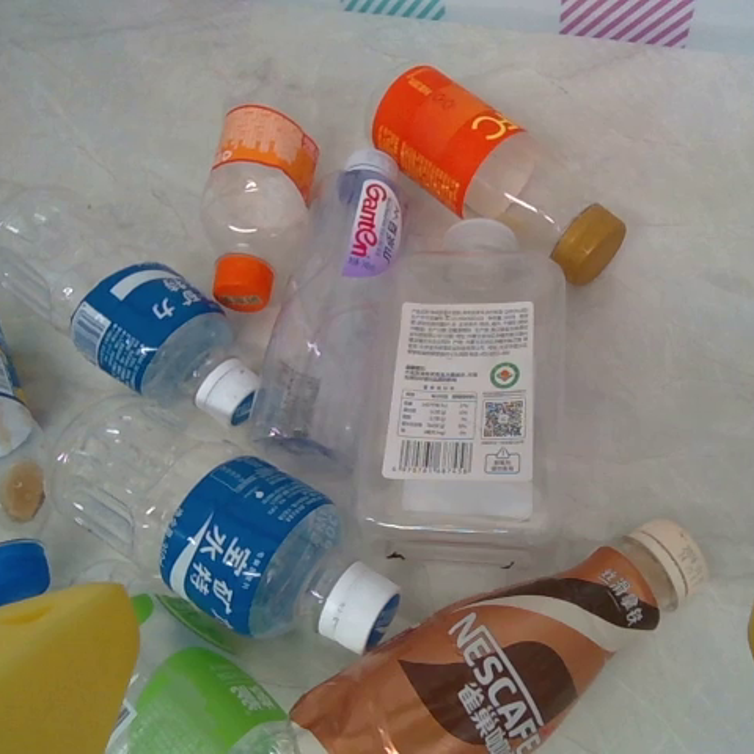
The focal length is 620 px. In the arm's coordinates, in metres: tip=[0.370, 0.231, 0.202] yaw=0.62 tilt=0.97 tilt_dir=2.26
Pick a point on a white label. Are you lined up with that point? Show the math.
White label: pixel (461, 407)
Where the gripper would land, going straight down: (482, 672)
Gap right in the image ≈ -0.004 m
Gap up in the image ≈ 0.101 m
Image right, in the arm's axes = (cos(yaw), sin(yaw)) = (cos(0.62), sin(0.62)) = (0.814, 0.581)
Image up, in the arm's axes = (-sin(yaw), cos(yaw)) = (-0.581, 0.814)
Move = gap right * image right + gap up * image up = -0.004 * (0.814, 0.581) + 0.101 * (-0.581, 0.814) = (-0.062, 0.080) m
Target = tip + move = (0.370, 0.231) + (-0.062, 0.080) = (0.308, 0.311) m
Distance to move = sqrt((-0.062)^2 + 0.080^2) = 0.101 m
Lined up (within 0.02 m)? 0.101 >= 0.02, so no
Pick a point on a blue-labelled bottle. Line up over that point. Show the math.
Blue-labelled bottle: pixel (129, 313)
Where the gripper would land, going straight down: (482, 672)
Gap right in the image ≈ -0.160 m
Gap up in the image ≈ 0.157 m
Image right, in the arm's axes = (cos(yaw), sin(yaw)) = (cos(0.62), sin(0.62)) = (0.814, 0.581)
Image up, in the arm's axes = (-sin(yaw), cos(yaw)) = (-0.581, 0.814)
Move = gap right * image right + gap up * image up = -0.160 * (0.814, 0.581) + 0.157 * (-0.581, 0.814) = (-0.221, 0.035) m
Target = tip + move = (0.370, 0.231) + (-0.221, 0.035) = (0.149, 0.266) m
Distance to move = sqrt((-0.221)^2 + 0.035^2) = 0.224 m
Already lined up (within 0.02 m)? 0.224 >= 0.02, so no
